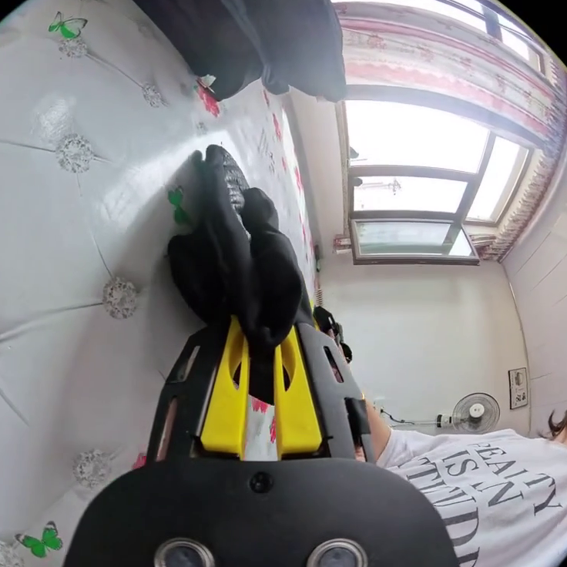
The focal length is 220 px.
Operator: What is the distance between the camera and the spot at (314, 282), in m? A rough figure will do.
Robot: 2.0 m.
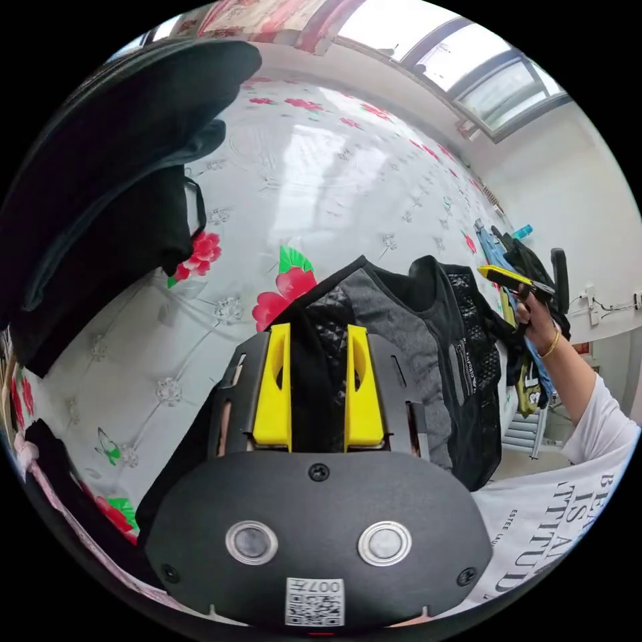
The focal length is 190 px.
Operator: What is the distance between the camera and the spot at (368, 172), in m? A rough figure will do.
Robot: 0.4 m.
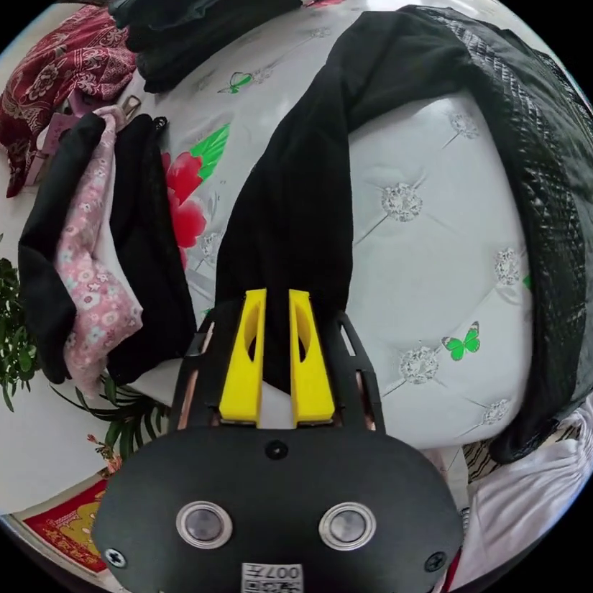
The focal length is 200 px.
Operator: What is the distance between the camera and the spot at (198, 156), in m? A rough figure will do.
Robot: 0.2 m.
